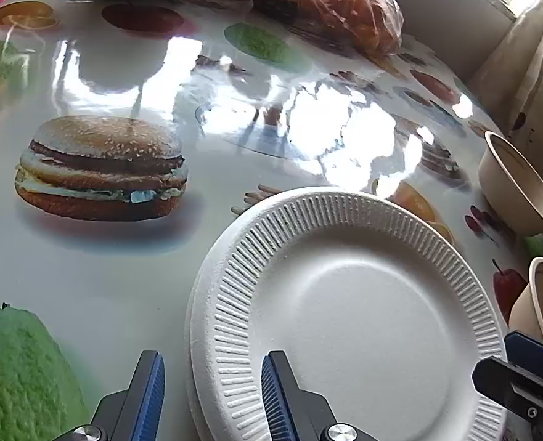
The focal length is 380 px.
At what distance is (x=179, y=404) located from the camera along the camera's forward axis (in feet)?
0.431

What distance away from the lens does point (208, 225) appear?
7.58 inches

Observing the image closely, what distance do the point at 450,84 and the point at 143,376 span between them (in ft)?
2.184

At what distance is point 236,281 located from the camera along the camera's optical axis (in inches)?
5.98

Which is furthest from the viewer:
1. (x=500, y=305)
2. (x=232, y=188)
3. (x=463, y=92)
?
(x=463, y=92)

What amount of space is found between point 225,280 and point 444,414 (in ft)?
0.421

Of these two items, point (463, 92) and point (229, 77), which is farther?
point (463, 92)

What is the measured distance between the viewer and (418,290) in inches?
7.87

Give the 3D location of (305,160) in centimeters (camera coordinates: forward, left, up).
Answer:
(26.0, -2.4, 4.2)

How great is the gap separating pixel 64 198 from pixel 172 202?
56 millimetres

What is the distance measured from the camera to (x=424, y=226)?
0.214 m

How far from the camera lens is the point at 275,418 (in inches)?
3.47

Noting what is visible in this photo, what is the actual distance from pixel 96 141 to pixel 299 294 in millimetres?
141

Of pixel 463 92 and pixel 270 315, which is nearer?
pixel 270 315

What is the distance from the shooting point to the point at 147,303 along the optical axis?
0.502 ft

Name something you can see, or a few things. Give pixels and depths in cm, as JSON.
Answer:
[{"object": "fruit-print table", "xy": [89, 284], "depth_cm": 14.7}]

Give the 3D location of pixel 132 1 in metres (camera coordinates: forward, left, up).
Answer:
(0.345, 0.138, 0.246)

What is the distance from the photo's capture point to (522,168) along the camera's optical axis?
379mm
